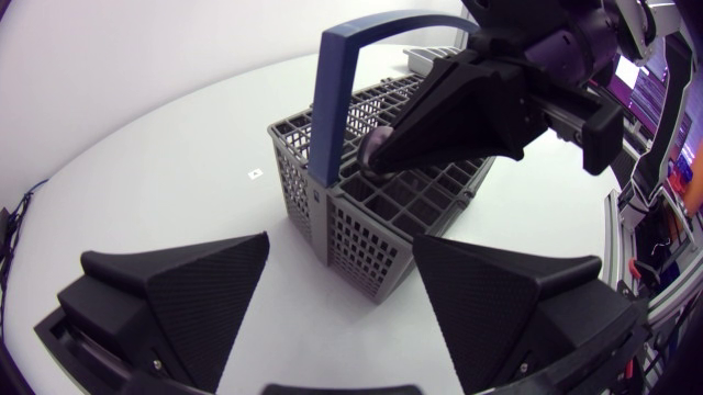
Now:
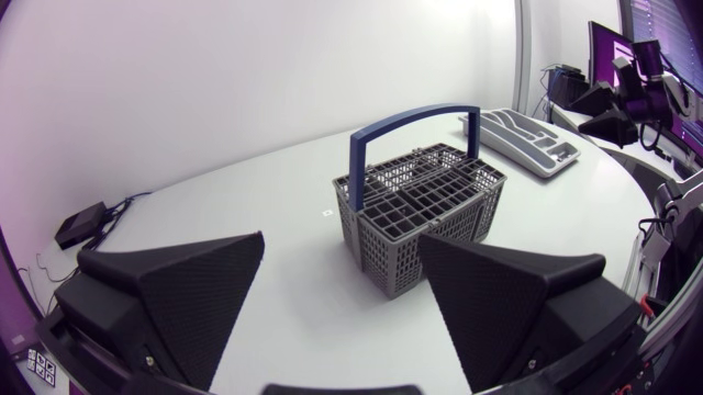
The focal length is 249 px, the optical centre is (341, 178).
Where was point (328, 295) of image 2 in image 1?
[287, 310]
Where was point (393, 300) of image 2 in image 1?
[381, 304]
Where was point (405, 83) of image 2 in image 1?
[341, 12]
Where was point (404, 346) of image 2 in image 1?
[414, 364]
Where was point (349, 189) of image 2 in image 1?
[314, 144]
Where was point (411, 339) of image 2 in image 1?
[420, 353]
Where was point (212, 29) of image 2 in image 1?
out of view
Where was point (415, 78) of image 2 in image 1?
[353, 6]
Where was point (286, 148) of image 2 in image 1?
[195, 92]
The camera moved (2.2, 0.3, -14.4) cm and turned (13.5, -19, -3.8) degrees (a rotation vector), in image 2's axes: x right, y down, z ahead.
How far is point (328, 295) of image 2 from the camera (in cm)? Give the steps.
Same point in image 1: (287, 310)
Lens distortion: too large to triangulate
Depth by eye ≈ 32.1 cm
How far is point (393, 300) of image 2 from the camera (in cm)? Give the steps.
Same point in image 1: (381, 304)
Lens distortion: too large to triangulate
Depth by eye ≈ 30.2 cm
